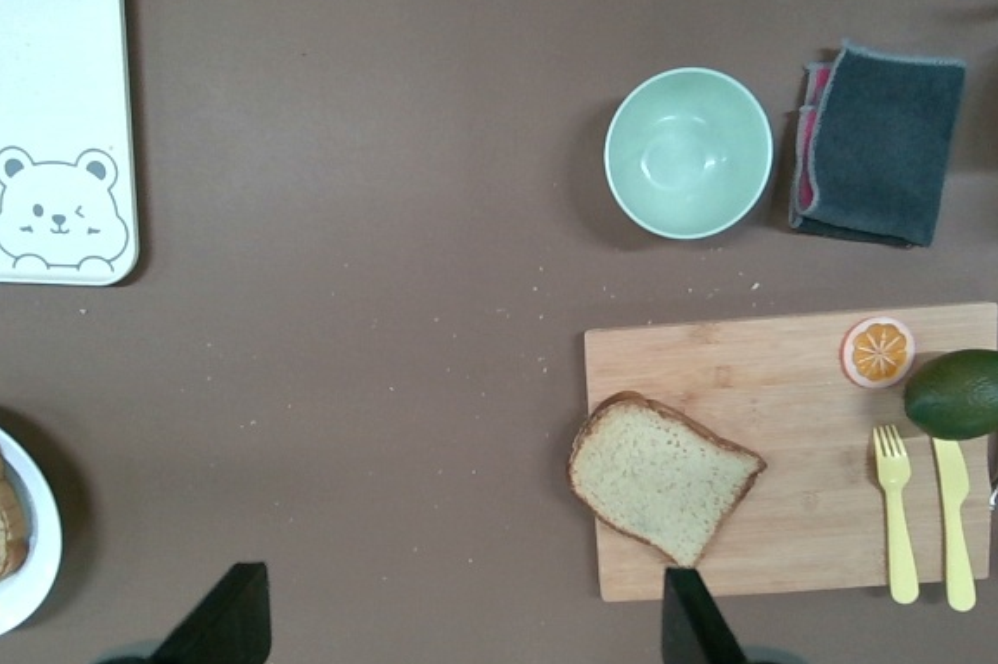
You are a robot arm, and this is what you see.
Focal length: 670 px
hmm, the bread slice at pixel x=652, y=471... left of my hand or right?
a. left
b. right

b

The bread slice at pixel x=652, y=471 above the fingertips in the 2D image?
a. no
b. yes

b

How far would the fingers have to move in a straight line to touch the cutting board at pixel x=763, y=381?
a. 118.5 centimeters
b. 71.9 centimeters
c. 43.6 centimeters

c

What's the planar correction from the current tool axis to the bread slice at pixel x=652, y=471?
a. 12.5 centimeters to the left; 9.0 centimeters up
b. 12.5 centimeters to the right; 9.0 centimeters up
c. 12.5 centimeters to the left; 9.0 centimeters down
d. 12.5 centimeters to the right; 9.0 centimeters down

d

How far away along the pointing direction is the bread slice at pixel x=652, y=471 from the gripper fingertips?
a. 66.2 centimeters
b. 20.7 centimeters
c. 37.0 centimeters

c

